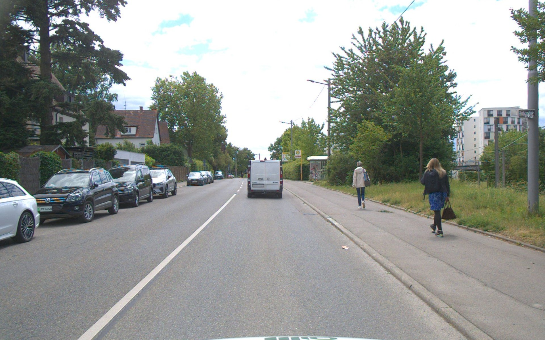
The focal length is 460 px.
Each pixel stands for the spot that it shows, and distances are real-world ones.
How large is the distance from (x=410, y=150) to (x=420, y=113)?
29.6ft

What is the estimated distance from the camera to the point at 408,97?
27248mm

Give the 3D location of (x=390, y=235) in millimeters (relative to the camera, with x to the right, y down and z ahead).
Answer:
(2521, 1456, 10218)

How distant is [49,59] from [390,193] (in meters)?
23.7

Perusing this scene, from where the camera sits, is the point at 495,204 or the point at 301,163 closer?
the point at 495,204

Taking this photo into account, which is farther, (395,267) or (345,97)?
(345,97)

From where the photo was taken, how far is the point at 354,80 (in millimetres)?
38842

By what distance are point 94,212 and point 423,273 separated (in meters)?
11.5

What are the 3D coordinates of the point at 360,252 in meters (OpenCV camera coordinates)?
(1.56, 1.51, 8.50)

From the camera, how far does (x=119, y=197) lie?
17.5 m

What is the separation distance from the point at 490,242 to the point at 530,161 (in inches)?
123

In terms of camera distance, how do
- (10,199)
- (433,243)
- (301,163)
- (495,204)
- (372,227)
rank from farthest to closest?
(301,163) → (495,204) → (372,227) → (10,199) → (433,243)

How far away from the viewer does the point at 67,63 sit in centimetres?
2966

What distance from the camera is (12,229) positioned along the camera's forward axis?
989cm

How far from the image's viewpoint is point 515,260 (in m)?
7.40

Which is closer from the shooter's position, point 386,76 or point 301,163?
point 386,76

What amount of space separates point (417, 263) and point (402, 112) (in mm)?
20765

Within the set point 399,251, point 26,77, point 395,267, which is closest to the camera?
point 395,267

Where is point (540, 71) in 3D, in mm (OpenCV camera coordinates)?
(5724, -1990, 9967)

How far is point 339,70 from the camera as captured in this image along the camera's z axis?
131ft

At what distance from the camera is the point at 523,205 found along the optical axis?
503 inches

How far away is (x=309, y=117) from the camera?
61.1 meters

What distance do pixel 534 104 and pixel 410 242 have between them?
4.86 metres
